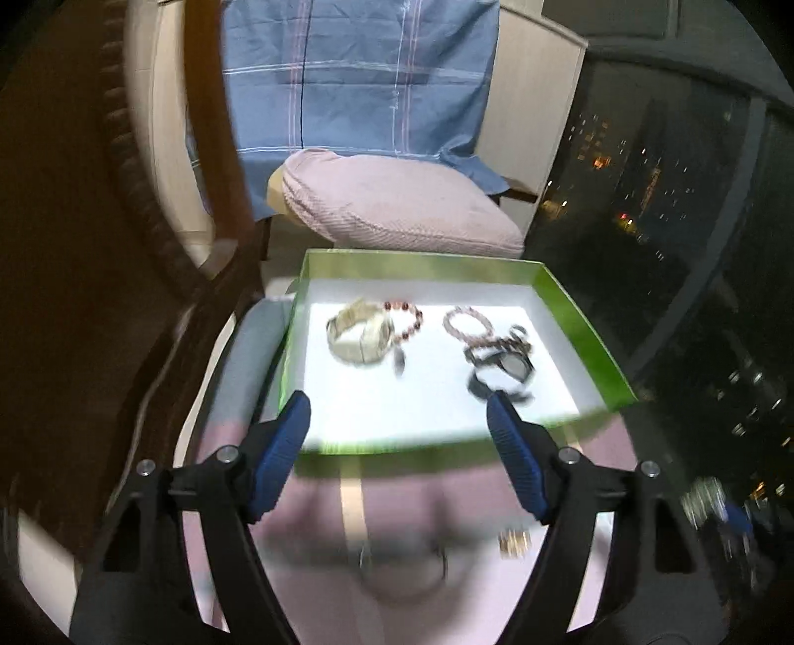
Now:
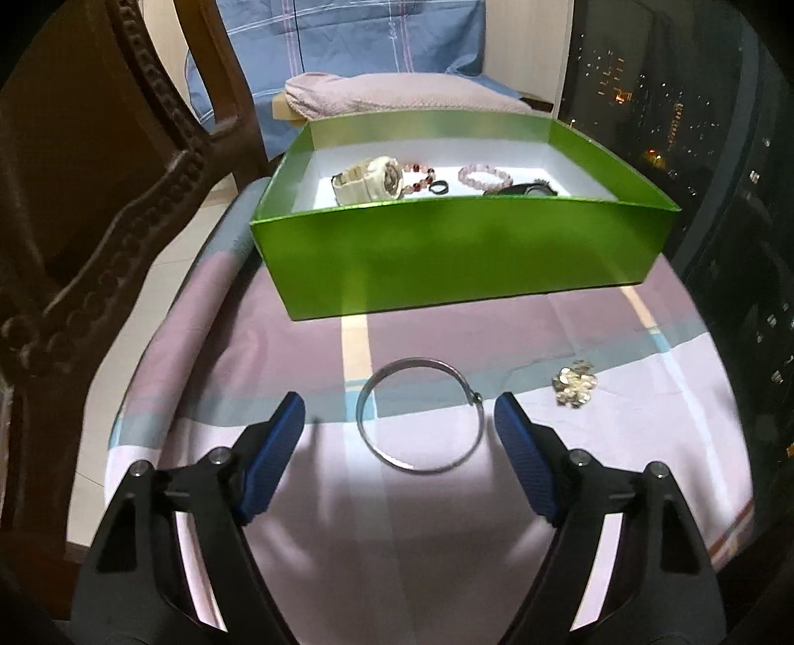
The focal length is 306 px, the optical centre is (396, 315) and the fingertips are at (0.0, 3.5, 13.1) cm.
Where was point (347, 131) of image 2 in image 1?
[343, 266]
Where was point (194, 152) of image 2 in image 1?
[198, 308]
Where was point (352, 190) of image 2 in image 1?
[347, 348]
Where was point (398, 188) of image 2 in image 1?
[388, 341]
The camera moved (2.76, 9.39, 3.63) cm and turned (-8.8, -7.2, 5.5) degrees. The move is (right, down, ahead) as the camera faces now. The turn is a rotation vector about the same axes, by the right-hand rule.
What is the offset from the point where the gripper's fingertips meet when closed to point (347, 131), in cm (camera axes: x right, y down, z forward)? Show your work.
Same point in image 1: (343, 266)
Lens distortion: too large to triangulate
Depth by eye: about 26.8 cm
Right of the camera: about -5.0 cm
Down from the camera: about -18.8 cm
From the fingertips = (right, down, depth) - fingertips = (-5.0, -18.8, 26.8) - (0.0, 3.5, 13.1) = (-5.0, -22.3, 13.7) cm
Would the fingertips close on that exact spot? no
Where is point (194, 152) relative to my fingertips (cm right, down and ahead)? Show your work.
Same point in image 1: (198, 308)
Lens distortion: too large to triangulate
Depth by eye: about 15.8 cm
Right of the camera: about -14.3 cm
Down from the camera: about -11.5 cm
From the fingertips = (right, down, depth) - fingertips = (-14.3, -11.5, 15.8) - (0.0, 3.5, 13.1) = (-14.3, -15.0, 2.7) cm
Would the fingertips close on that exact spot? no
